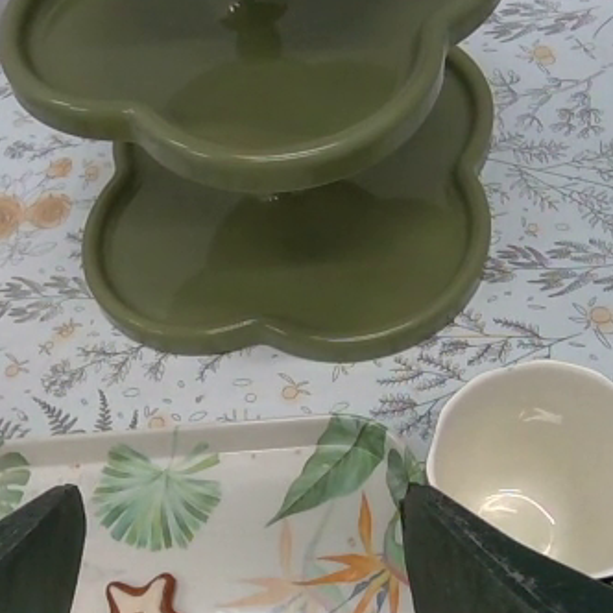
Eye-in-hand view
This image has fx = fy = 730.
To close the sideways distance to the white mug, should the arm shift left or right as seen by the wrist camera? right
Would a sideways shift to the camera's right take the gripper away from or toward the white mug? toward
